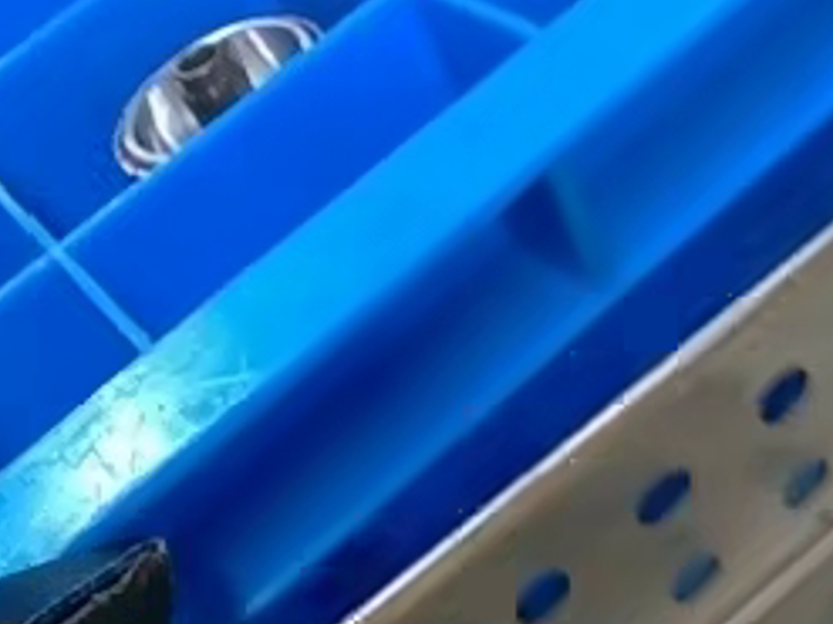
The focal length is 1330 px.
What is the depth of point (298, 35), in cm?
17.9
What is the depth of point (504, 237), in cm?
11.7
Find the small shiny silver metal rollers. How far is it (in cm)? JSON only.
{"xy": [204, 79], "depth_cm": 17.4}
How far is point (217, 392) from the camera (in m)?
0.101
